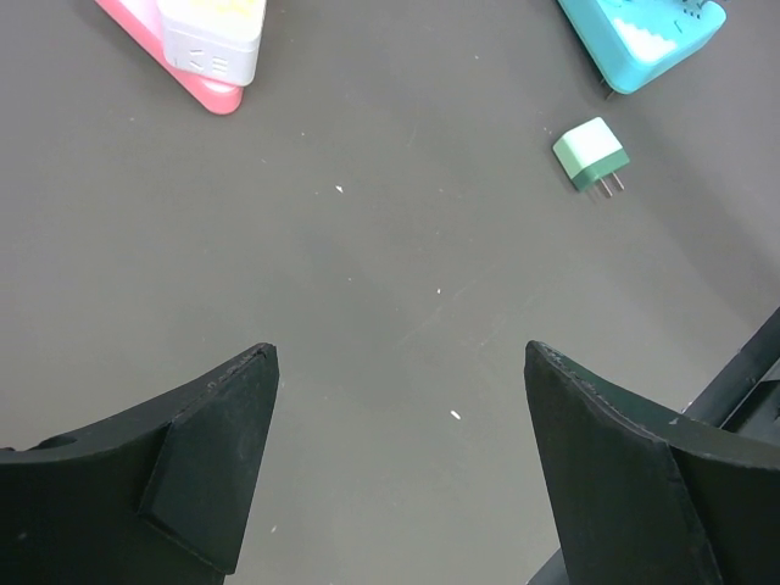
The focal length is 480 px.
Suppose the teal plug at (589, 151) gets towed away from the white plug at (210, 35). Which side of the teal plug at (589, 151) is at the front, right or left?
right
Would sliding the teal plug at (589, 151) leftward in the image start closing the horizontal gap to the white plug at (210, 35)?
yes
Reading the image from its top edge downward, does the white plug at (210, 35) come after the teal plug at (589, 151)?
no
